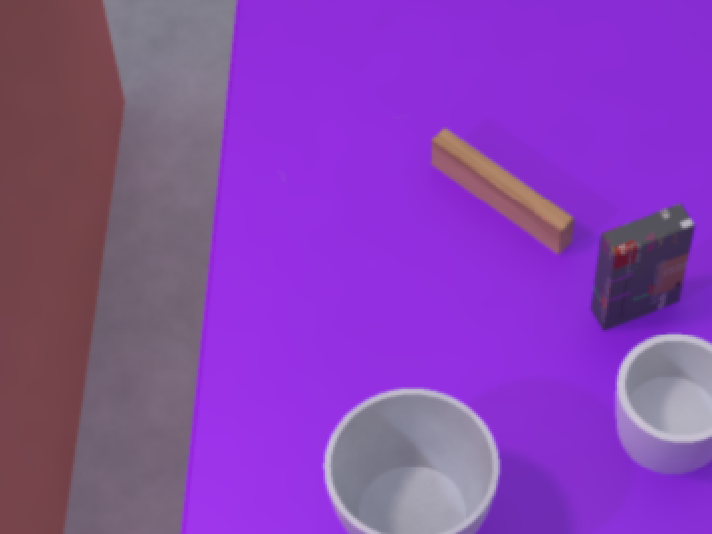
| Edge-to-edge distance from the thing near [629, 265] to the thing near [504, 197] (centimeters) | 3 |
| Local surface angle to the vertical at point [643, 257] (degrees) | 0 |
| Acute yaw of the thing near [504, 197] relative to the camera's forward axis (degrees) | 44 |
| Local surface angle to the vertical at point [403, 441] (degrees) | 16 |
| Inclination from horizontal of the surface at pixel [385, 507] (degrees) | 0 |
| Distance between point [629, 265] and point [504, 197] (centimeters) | 8 |
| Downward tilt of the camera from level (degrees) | 57 |
